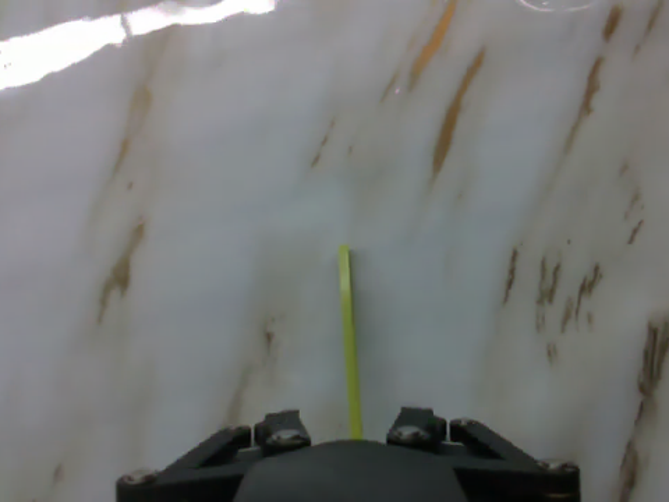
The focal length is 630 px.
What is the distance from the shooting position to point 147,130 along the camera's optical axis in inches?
12.95

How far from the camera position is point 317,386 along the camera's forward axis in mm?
314

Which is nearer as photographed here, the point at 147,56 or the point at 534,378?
the point at 534,378

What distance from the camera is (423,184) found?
0.316m

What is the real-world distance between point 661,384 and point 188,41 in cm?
29.2

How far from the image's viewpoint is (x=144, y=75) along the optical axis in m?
0.331

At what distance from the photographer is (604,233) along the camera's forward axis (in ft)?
1.006

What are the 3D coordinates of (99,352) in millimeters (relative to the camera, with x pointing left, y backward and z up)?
(118, -323, -51)

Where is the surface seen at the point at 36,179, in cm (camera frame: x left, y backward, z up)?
(15.3, -33.1, 3.7)

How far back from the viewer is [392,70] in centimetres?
32.2

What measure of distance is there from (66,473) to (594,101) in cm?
32.3

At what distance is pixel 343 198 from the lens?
0.319 m

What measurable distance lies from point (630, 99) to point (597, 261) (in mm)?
83

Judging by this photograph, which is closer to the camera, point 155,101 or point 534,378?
point 534,378

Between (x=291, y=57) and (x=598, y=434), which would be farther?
(x=291, y=57)

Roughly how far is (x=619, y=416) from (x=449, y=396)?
82mm

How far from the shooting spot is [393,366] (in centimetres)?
31.1

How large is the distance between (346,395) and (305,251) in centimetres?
7.4

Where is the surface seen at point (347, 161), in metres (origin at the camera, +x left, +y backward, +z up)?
(-0.007, -0.320, 0.046)

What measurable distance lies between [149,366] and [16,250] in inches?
3.59

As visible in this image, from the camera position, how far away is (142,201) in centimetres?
32.7
